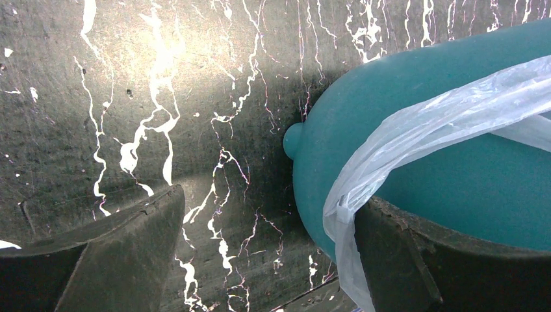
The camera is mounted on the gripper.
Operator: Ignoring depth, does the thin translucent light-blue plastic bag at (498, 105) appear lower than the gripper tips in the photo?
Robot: no
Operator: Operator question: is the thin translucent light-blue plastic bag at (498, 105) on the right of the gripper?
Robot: yes
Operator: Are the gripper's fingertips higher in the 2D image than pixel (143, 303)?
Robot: yes
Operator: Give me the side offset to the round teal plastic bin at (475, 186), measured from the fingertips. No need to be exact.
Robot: right by 9 cm
